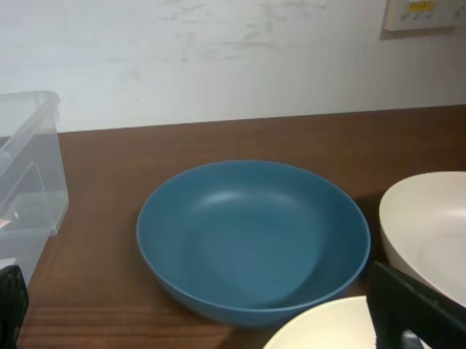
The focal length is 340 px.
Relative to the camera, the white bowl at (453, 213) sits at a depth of thirty-four centimetres.
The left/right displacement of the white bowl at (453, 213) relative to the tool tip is twenty-seven centimetres to the right.
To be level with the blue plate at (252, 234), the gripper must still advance twenty-one centimetres.
